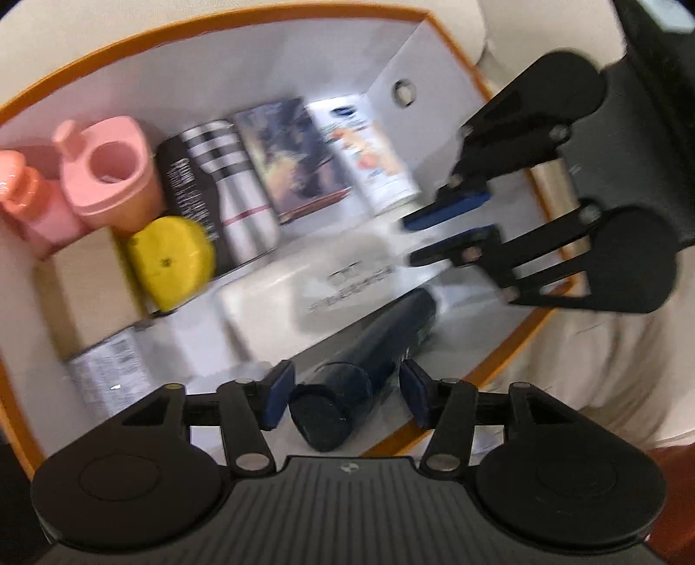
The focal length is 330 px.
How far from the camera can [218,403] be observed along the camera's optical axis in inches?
3.37

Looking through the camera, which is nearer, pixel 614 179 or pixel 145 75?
pixel 614 179

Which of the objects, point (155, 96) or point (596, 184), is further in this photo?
point (155, 96)

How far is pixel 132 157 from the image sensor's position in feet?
0.41

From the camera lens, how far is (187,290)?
0.540ft

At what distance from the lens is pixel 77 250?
0.12 metres

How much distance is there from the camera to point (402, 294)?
0.23 m

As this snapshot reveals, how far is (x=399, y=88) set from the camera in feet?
0.69

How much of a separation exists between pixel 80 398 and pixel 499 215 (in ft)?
0.90

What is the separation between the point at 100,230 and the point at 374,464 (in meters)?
0.16

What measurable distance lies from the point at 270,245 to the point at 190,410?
0.395 ft

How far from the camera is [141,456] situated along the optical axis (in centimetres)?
5.3

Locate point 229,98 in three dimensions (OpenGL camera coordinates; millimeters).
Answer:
(-75, 119, -168)

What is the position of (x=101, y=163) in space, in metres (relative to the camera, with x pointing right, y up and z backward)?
(-0.125, 0.063, -0.119)

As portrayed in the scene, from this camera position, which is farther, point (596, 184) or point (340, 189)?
point (340, 189)

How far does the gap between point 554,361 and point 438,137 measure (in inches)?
8.72

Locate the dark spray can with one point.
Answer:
[365,365]

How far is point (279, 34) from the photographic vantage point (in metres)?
0.14

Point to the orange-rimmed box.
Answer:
(513, 348)
